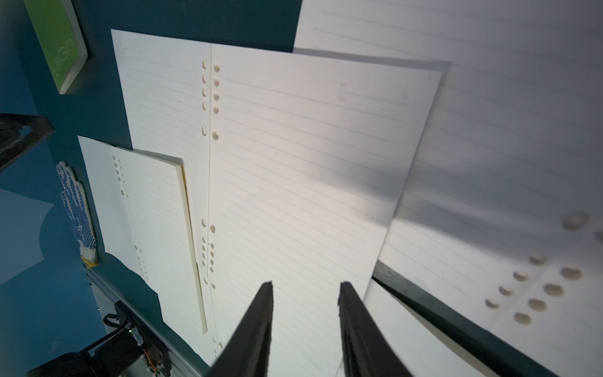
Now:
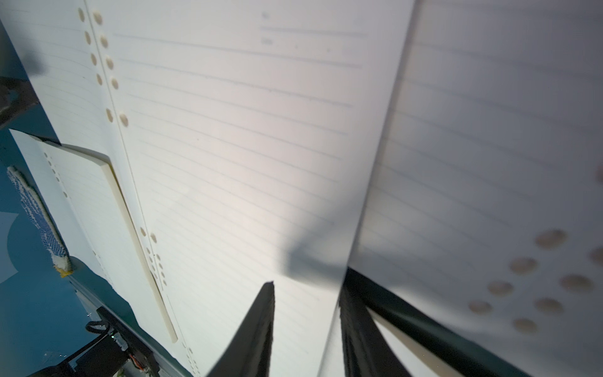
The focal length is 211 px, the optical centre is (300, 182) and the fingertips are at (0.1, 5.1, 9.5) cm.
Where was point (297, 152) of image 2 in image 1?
[351, 167]
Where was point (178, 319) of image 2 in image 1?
[215, 309]
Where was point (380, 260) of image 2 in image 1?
[406, 258]
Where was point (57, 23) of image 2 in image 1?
[176, 65]
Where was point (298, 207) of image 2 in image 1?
[348, 206]
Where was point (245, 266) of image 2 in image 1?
[297, 252]
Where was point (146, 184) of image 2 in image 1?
[220, 184]
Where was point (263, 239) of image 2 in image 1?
[317, 229]
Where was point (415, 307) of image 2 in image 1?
[438, 298]
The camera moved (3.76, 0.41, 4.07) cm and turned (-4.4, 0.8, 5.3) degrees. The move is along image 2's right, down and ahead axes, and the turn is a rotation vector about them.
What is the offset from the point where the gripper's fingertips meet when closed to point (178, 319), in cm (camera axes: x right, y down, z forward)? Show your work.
In image 1: (215, 309)
Lens distortion: small
With the camera's turn undone = (215, 309) rotated by (4.4, -0.8, -5.3) degrees = (226, 295)
Disparity in x = 226 − 178 = 48 px
Pixels from centre = 226 − 300 = -74 px
Depth = (focal length × move right − pixels from centre × move ahead) ÷ disparity = (211 × 3.76 − (-74) × 4.07) ÷ 48 = (793.36 − (-301.18)) ÷ 48 = 1094.54 ÷ 48 = 22.8 cm
Right of the camera ≈ -13.2 cm
Down from the camera ≈ 14.0 cm
From the fingertips = (right, down, depth) − fingertips = (-13.2, 14.0, 22.8) − (0.1, 5.1, 9.5) = (-13.3, 8.9, 13.3) cm
Between the fingers? no
